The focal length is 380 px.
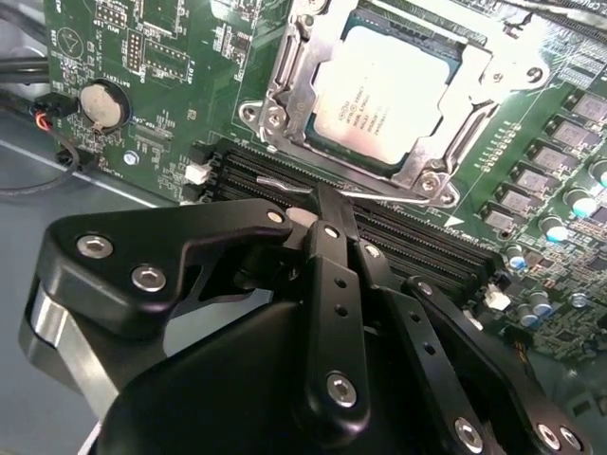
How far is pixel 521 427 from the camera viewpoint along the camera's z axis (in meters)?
0.078

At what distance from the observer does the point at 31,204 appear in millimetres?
172

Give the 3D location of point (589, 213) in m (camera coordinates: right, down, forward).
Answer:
(0.122, -0.005, 0.157)

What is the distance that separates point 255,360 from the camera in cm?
7.0

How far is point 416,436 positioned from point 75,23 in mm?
196

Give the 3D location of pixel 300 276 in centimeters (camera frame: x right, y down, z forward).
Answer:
(-0.1, 1.4, 10.3)

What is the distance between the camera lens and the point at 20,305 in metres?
0.136

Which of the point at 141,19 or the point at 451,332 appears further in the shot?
the point at 141,19

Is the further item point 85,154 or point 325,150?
point 85,154

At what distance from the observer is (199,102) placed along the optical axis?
16.8cm

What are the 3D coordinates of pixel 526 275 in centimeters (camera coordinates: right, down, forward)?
(10.9, 2.4, 18.1)

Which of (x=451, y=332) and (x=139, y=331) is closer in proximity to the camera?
(x=139, y=331)

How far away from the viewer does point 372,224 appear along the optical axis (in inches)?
7.15

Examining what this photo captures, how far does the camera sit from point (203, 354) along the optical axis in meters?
0.067

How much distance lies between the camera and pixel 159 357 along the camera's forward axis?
68 millimetres

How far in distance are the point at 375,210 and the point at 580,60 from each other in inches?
3.65

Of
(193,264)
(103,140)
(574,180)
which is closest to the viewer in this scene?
(193,264)

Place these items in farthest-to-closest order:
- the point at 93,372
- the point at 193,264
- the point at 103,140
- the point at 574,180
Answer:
the point at 103,140 > the point at 574,180 > the point at 193,264 > the point at 93,372

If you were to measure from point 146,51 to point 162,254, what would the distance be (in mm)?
121

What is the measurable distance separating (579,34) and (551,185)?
57mm

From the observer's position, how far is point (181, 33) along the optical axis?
153 millimetres

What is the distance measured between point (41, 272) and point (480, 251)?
0.170 m

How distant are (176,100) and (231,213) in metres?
0.095
